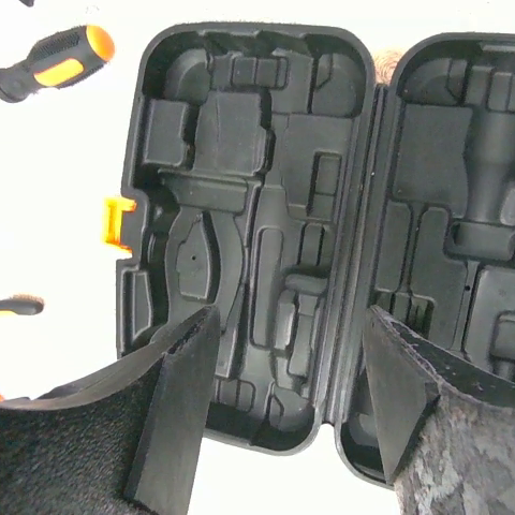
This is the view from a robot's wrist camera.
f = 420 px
Which of the image's two halves, left or right, should you print if you want the part of the black tool case near <454, 197> out of the print? Answer: left
If a hook dragged the black tool case near <454, 197> horizontally until it lined up with the picture's centre, would it move left or right? Answer: left
